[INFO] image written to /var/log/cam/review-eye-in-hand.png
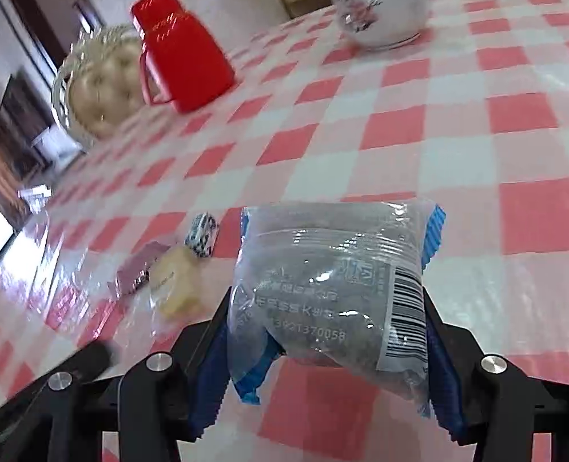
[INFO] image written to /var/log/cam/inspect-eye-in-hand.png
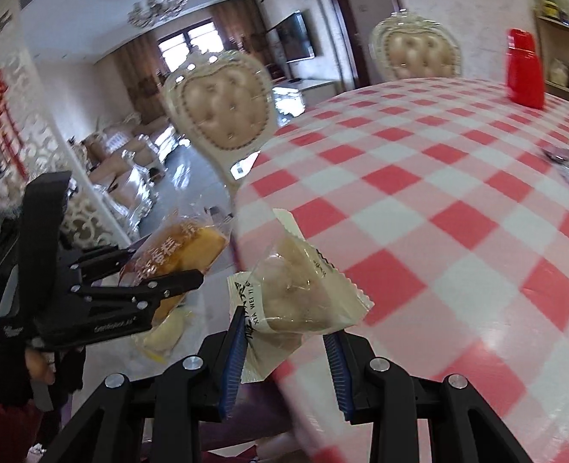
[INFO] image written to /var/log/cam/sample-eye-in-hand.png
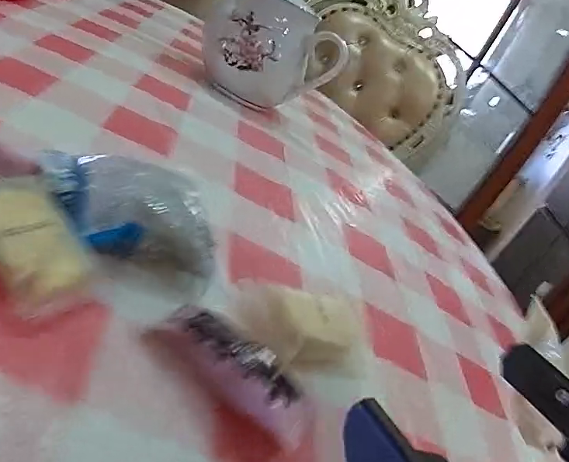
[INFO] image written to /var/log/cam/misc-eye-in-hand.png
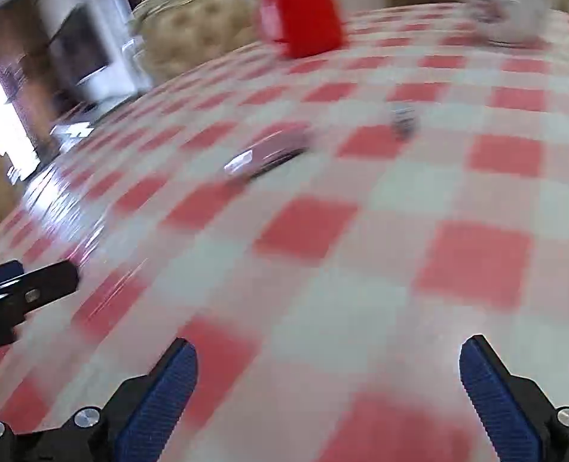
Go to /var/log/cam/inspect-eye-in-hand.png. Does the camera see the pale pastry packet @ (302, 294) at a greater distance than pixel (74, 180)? no
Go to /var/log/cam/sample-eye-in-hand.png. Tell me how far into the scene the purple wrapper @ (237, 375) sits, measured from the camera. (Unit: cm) approx. 18.9 cm
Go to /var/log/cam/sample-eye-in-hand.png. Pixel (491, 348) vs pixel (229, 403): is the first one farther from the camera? yes
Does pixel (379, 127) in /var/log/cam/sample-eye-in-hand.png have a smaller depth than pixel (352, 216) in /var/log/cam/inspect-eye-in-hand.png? no
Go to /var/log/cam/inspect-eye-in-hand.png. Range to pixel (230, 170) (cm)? approx. 113.1 cm
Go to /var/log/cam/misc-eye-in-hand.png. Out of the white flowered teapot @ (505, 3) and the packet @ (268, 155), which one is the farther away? the white flowered teapot
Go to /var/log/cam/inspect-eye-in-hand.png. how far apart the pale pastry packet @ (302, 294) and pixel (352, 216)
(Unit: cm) approx. 18.1 cm
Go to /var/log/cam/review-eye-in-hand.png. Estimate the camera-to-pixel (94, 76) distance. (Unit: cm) approx. 113.1 cm
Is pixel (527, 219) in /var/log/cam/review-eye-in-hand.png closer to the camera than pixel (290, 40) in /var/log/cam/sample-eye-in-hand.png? yes
